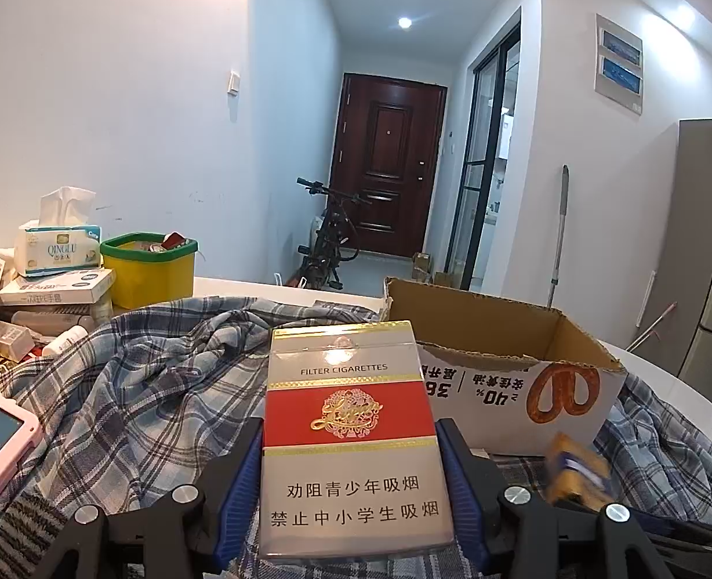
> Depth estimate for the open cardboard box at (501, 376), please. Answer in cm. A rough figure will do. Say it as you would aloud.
Twenty-four centimetres.
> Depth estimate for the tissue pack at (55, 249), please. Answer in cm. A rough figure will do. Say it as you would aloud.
Thirty-five centimetres.
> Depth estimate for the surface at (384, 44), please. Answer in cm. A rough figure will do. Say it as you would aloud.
Three hundred seventeen centimetres.
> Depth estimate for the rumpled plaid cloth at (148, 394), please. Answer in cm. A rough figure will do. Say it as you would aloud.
Twenty-four centimetres.
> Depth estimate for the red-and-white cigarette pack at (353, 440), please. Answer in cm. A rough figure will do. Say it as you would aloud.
Ten centimetres.
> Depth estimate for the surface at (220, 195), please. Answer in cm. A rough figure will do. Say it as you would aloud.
One hundred thirty-one centimetres.
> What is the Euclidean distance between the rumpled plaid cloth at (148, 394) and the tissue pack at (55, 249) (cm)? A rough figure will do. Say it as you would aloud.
Thirty centimetres.
